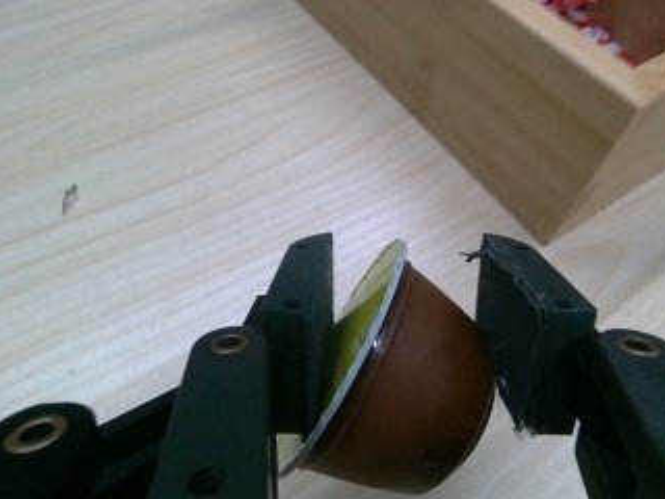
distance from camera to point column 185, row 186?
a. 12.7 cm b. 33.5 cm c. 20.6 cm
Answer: c. 20.6 cm
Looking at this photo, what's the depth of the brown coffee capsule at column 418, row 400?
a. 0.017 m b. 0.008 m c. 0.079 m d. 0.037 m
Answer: c. 0.079 m
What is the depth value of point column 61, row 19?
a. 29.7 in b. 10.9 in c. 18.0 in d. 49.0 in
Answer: b. 10.9 in
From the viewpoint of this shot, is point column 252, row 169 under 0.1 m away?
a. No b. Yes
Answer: a. No
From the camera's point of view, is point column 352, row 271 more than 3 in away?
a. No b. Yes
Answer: b. Yes
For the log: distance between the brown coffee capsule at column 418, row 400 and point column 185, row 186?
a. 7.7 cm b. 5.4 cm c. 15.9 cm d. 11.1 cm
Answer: c. 15.9 cm
